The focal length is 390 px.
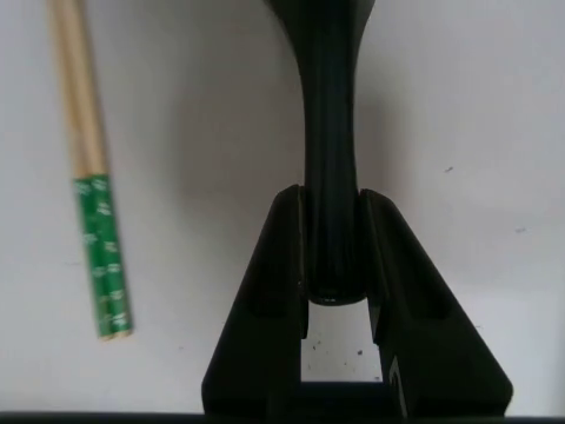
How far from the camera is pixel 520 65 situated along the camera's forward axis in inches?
6.61

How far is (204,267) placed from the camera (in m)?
0.181

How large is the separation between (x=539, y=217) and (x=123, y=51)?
204 millimetres

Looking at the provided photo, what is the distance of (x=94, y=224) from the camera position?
17.7 centimetres

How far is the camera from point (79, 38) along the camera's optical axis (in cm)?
17.0

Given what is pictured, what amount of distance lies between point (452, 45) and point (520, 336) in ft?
0.460

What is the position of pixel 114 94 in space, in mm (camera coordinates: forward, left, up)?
(175, 74, 52)

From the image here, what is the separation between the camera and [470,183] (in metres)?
0.173

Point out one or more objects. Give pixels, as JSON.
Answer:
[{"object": "utensil", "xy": [327, 140]}]

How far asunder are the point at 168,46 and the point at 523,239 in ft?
0.605

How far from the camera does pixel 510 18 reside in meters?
0.167

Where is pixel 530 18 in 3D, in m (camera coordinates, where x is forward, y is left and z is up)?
(0.166, -0.112, 0.088)

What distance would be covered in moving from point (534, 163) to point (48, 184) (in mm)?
222

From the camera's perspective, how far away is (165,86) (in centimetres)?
17.4

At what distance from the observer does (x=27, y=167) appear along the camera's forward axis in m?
0.178
